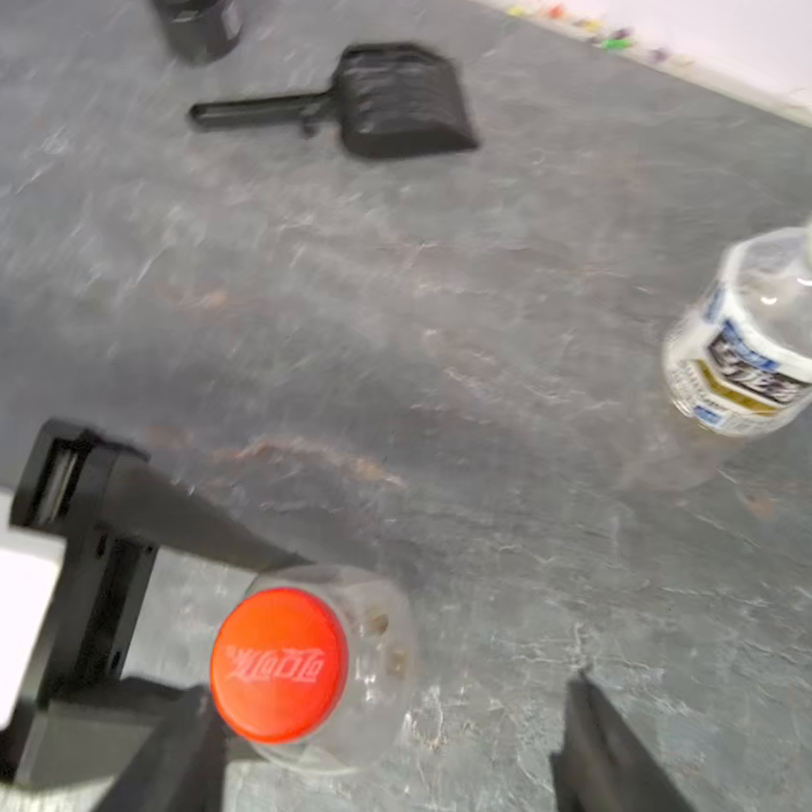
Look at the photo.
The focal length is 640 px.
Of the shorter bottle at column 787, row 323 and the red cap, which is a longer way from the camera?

Of the shorter bottle at column 787, row 323 and the red cap, the one with the larger depth is the shorter bottle.

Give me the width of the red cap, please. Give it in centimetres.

For the red cap, the width is 3.1 centimeters.

